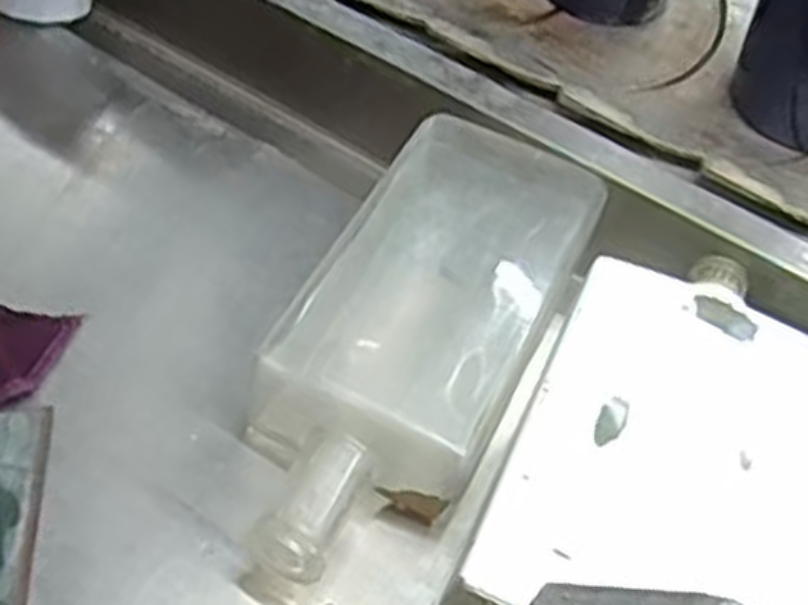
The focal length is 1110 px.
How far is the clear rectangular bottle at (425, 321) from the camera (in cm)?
44.9
